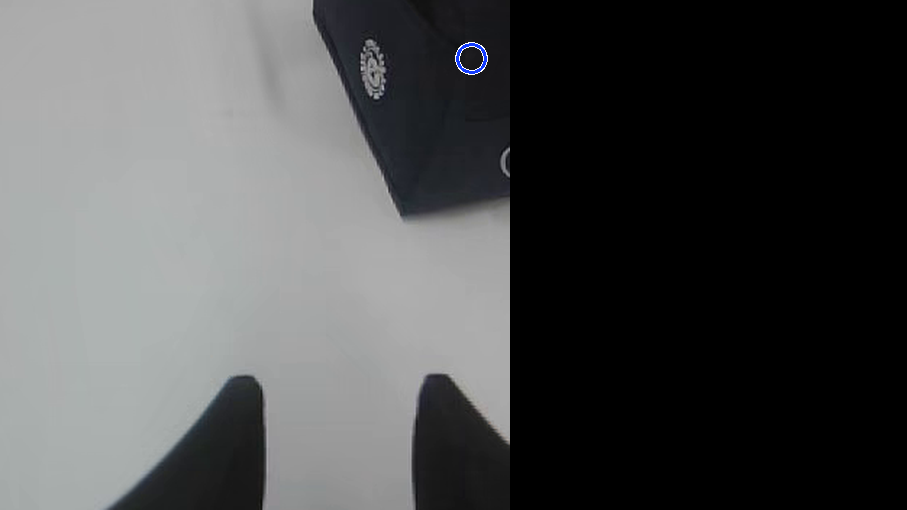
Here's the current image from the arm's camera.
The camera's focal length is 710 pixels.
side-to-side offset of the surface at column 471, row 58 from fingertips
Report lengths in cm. 5.1 right
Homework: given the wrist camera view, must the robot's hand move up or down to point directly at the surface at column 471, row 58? up
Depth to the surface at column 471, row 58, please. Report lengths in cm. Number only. 26.7
